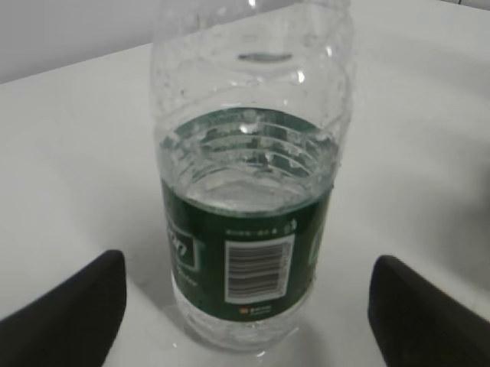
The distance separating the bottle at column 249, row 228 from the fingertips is 2.1 cm.
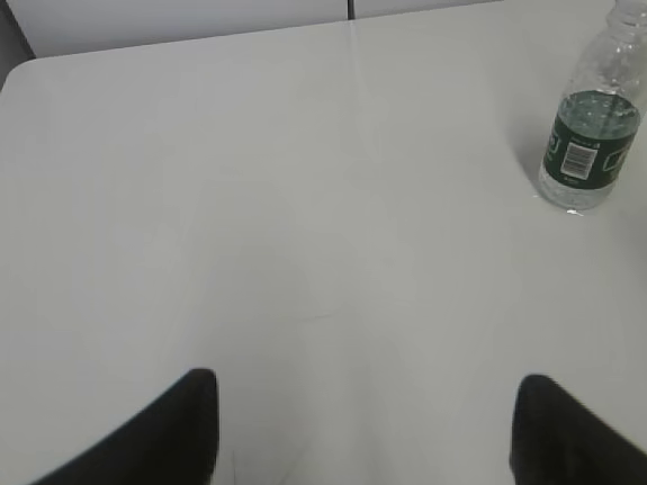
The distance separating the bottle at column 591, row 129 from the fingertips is 36.0 cm.
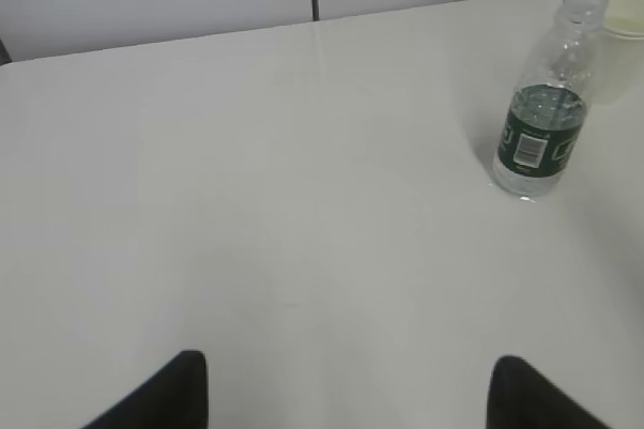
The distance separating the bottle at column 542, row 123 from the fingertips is 36.0 cm.
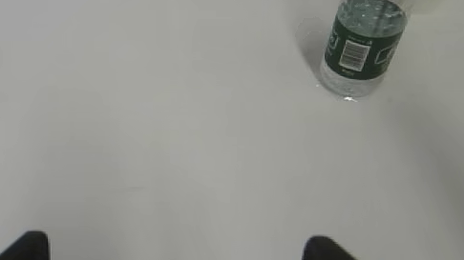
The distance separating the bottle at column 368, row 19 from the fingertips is 36.1 cm.
